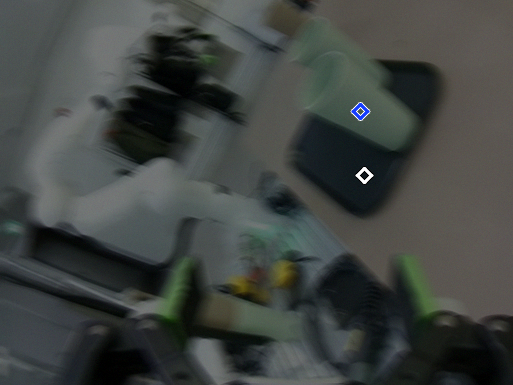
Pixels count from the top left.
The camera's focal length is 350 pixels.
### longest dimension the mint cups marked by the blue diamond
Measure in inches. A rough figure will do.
7

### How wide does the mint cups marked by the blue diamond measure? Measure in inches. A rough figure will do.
3

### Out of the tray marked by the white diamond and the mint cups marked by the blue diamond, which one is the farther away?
tray

